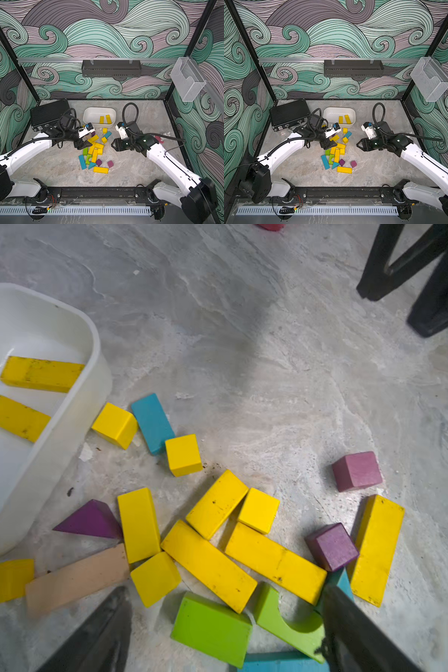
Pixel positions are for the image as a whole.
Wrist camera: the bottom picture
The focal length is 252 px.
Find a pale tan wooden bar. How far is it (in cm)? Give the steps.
Position in the image: (78, 579)
Endpoints: (70, 564), (83, 597)
Apparent span = sqrt((83 - 70)^2 + (597 - 564)^2) = 35 px
Actual span: about 3.0 cm
Distance = focal length * actual span / apparent span = 252 * 3.0 / 35 = 21.6 cm
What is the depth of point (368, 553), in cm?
22.9
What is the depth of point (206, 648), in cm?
19.6
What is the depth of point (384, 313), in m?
0.329
